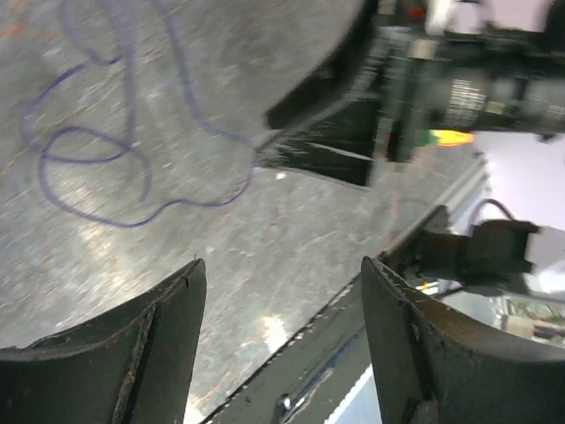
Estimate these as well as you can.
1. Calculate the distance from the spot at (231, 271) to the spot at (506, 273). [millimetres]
309
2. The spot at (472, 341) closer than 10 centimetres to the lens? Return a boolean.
true
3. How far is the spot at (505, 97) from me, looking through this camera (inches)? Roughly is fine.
8
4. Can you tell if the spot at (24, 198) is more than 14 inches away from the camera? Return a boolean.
false
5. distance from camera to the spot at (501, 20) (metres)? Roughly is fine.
0.61
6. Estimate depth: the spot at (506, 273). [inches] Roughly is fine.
17
